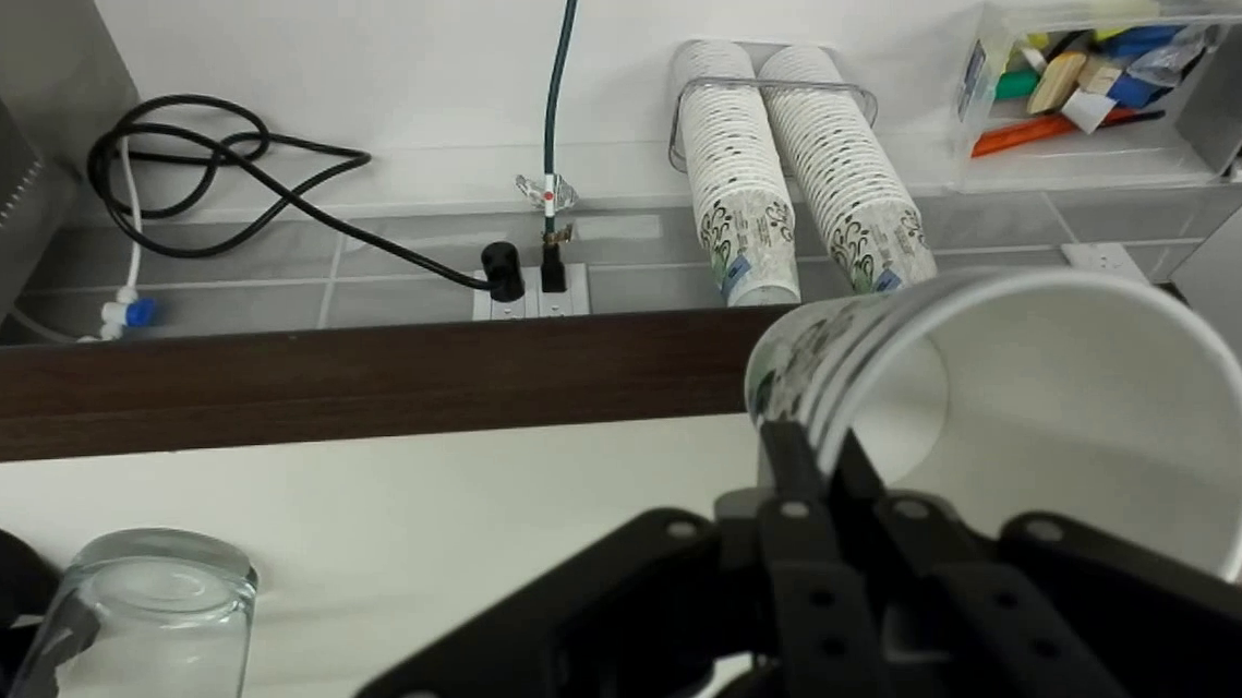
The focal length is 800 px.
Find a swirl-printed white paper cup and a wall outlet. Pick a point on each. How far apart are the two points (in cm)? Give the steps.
Swirl-printed white paper cup: pixel (1037, 388), depth ≈ 21.0 cm
Wall outlet: pixel (1100, 252), depth ≈ 94.9 cm
Gap in the image plane ≈ 45.6 cm
Depth gap = 94.9 − 21.0 = 73.9 cm
Straight-line distance = √(gap in the image plane² + depth gap²) = √(45.6² + 73.9²) = 86.8 cm
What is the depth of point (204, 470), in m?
0.299
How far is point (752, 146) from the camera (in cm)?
77.3
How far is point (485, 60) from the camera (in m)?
0.875
